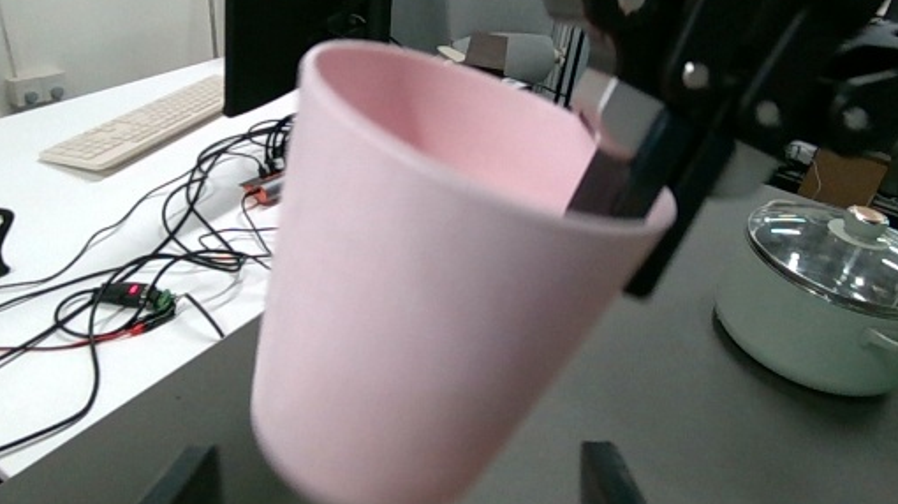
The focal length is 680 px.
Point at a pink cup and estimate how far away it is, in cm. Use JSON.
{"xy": [437, 288], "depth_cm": 15.0}
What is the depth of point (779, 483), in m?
0.68
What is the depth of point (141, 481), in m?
0.60
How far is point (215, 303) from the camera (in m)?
0.82
